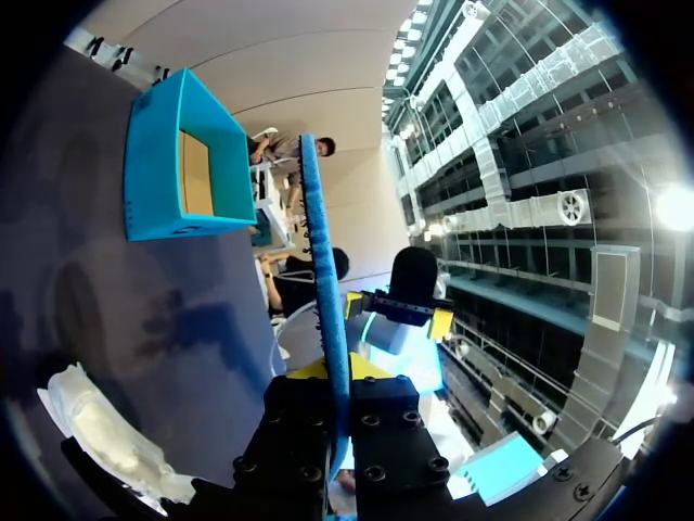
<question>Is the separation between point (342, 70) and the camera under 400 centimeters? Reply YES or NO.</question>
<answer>YES</answer>
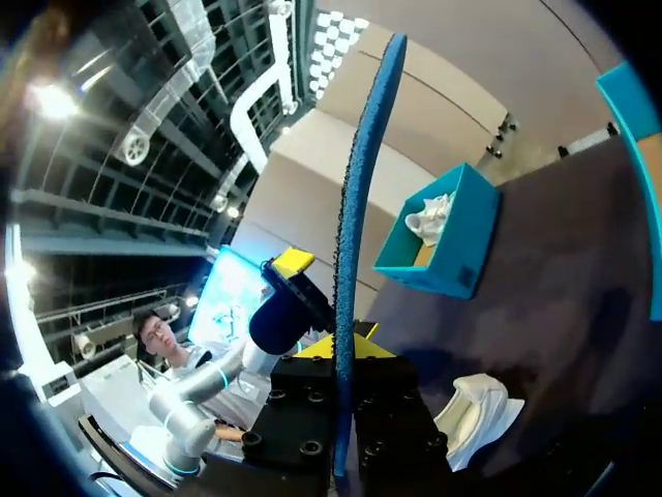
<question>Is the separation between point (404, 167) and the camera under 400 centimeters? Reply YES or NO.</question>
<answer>YES</answer>
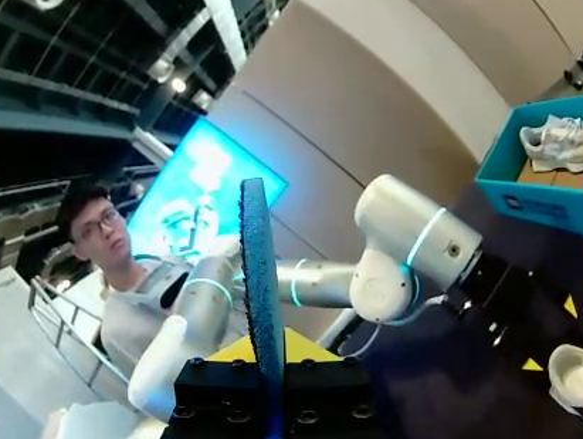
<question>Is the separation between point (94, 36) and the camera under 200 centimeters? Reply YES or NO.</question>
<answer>NO</answer>
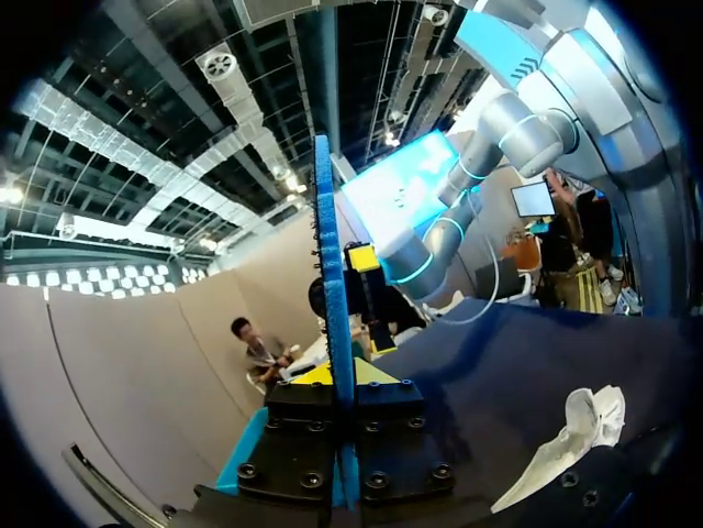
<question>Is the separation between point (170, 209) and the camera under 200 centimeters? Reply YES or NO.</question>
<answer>NO</answer>
